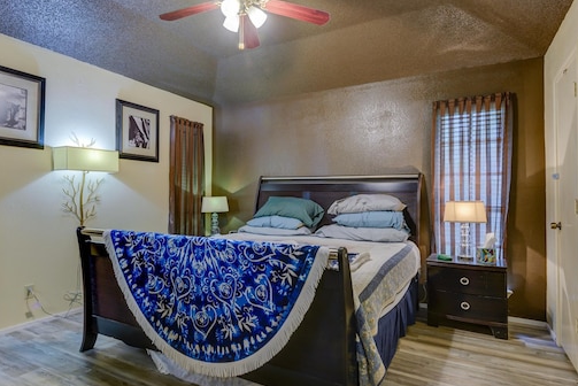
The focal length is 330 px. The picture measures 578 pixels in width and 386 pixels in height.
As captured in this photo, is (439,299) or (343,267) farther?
(439,299)

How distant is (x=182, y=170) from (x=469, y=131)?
3482 mm

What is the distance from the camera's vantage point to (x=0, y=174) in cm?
288

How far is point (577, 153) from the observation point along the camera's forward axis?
2.15 m

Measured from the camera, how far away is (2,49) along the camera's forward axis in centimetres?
291

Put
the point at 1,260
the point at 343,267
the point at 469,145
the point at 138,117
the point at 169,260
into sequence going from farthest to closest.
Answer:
the point at 138,117, the point at 469,145, the point at 1,260, the point at 169,260, the point at 343,267

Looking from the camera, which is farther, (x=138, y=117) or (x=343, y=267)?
(x=138, y=117)

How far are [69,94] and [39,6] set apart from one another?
0.81 meters

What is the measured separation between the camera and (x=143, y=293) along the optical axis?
2.08 m

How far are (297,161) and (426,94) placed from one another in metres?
1.73

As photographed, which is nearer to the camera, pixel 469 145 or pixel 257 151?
pixel 469 145

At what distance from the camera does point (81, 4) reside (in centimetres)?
292

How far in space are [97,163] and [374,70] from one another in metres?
3.07

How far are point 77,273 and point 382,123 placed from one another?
3.70 metres

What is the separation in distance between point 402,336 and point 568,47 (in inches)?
97.6

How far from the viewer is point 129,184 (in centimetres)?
395

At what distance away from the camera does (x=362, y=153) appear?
4.02 metres

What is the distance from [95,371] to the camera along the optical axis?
2.22 meters

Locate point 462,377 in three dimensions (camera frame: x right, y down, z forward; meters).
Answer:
(1.13, 1.20, 2.15)

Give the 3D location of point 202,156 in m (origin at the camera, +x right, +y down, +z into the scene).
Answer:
(-1.25, -0.52, 4.87)

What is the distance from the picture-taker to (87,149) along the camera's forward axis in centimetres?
318

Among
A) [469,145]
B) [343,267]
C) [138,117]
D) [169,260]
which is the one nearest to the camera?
[343,267]

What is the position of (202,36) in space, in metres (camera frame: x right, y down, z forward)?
(-0.94, -1.71, 3.69)
